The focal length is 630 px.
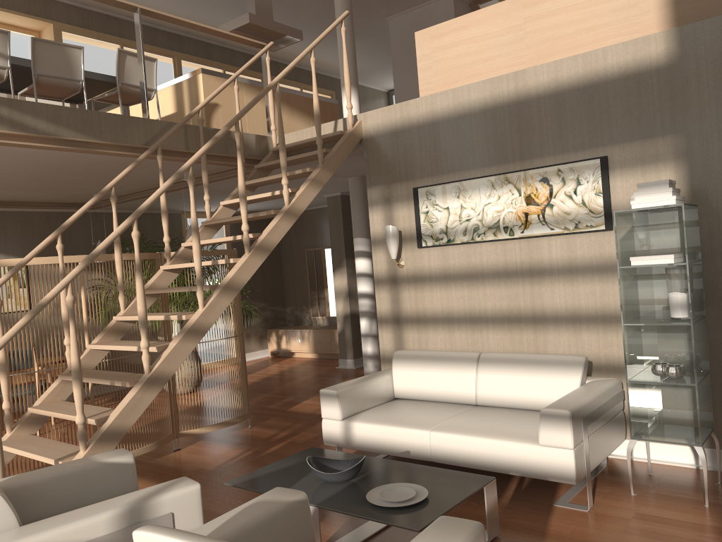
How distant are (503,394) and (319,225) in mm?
6498

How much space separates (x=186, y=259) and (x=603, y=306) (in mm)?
3140

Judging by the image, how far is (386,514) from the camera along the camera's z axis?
2.78m

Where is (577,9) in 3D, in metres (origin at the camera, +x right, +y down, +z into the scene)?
(1.51, -1.82, 4.37)

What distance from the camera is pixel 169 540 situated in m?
1.66

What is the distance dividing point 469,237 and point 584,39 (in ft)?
5.23

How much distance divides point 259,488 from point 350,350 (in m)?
5.32

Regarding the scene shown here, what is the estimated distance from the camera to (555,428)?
129 inches

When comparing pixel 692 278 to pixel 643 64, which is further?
pixel 643 64

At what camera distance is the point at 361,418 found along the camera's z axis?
418cm

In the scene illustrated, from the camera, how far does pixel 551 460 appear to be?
331 cm

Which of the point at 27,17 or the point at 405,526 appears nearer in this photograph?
the point at 405,526

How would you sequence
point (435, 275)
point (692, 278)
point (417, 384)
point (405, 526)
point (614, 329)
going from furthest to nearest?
point (435, 275) > point (417, 384) > point (614, 329) > point (692, 278) > point (405, 526)

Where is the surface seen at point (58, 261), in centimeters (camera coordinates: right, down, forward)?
(-212, -7, 438)

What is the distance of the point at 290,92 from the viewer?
769cm

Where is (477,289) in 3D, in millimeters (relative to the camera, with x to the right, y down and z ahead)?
(888, 142, 4760)

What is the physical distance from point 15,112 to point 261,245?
72.8 inches

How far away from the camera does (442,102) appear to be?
4.85 m

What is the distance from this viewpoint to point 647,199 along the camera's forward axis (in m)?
3.43

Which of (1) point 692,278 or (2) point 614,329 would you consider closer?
(1) point 692,278

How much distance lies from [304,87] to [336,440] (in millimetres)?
8553

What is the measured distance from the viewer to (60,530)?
2209 millimetres

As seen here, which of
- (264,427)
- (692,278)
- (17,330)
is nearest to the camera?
(17,330)
